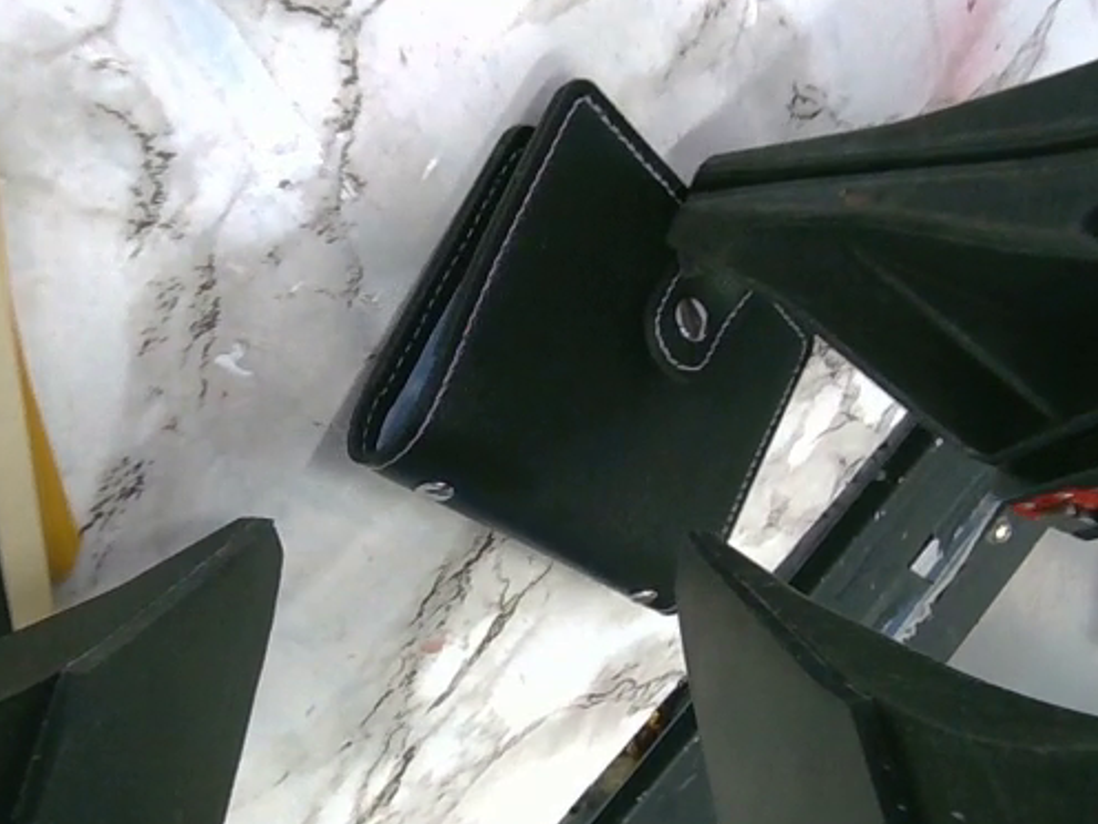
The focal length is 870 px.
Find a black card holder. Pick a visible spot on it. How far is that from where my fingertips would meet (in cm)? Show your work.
Where the fingertips would meet: at (469, 552), depth ≈ 14.9 cm
Black card holder: at (561, 388), depth ≈ 17.2 cm
Ahead = object depth - fingertip depth = 17.2 - 14.9 = 2.3 cm
Right of the fingertips ≈ 1.7 cm
Down from the fingertips ≈ -2.9 cm
Total distance = √(ahead² + right² + down²) = √(2.3² + 1.7² + (-2.9)²) = 4.1 cm
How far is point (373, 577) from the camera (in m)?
0.18
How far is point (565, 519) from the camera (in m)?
0.18
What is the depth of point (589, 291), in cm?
16.9
